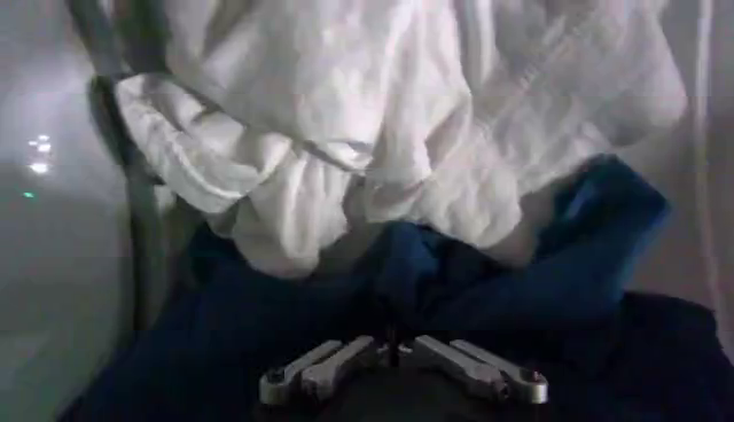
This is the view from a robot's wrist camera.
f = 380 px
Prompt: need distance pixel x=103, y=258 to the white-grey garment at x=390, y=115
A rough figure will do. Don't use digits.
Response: Two hundred forty-six millimetres

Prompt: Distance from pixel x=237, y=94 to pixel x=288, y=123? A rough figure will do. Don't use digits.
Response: Thirty-two millimetres

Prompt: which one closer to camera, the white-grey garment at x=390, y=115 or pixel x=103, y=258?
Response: The white-grey garment at x=390, y=115

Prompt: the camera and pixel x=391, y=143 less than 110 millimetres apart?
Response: No

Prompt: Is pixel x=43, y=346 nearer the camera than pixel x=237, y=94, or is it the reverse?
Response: Pixel x=237, y=94

